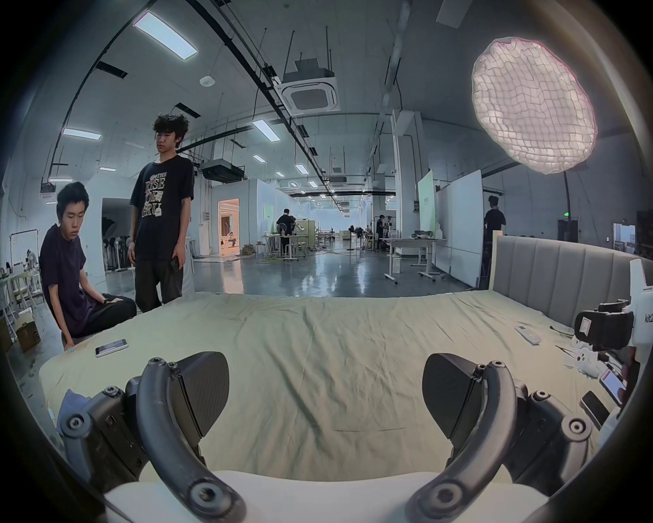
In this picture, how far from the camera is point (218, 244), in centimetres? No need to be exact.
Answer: 694 centimetres
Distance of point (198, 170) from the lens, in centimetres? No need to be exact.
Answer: 581 centimetres
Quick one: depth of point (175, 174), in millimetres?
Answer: 865 millimetres
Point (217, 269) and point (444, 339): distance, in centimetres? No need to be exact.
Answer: 525 centimetres
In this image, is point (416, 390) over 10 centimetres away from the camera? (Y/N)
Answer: Y
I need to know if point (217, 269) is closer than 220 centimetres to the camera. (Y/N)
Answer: N
